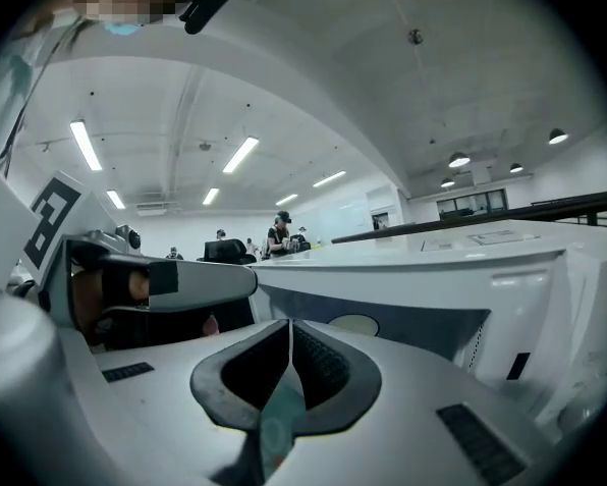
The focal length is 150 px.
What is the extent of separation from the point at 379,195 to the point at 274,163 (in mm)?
3628

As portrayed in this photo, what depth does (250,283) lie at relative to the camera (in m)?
0.109

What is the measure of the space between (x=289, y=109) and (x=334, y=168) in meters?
2.989

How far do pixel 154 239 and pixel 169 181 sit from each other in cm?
195.5

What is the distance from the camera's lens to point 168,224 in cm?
401.9

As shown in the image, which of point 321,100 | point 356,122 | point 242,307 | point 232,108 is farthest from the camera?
point 232,108

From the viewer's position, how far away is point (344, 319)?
21.8 cm

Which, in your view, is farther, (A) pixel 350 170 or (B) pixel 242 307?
(A) pixel 350 170

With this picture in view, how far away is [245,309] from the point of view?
246 millimetres

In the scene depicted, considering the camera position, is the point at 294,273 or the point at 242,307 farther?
the point at 242,307

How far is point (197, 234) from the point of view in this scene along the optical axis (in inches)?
180.95

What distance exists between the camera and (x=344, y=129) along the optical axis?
143.8cm

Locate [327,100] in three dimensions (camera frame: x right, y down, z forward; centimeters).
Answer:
(21.4, -119.2, 100.9)

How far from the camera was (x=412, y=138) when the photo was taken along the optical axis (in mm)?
3070

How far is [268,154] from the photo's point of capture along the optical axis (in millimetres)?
3791

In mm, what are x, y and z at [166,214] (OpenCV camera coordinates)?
(-4524, -951, 3991)

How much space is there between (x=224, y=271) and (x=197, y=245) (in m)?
5.718

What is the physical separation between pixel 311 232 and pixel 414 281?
18.934ft

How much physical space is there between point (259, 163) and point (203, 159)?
5.159 ft

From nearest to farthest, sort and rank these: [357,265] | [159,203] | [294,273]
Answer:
1. [357,265]
2. [294,273]
3. [159,203]

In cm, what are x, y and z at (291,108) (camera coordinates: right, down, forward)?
(-19.6, -257.7, 238.4)

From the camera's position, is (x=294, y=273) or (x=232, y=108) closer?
(x=294, y=273)

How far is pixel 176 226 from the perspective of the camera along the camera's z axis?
13.758 ft
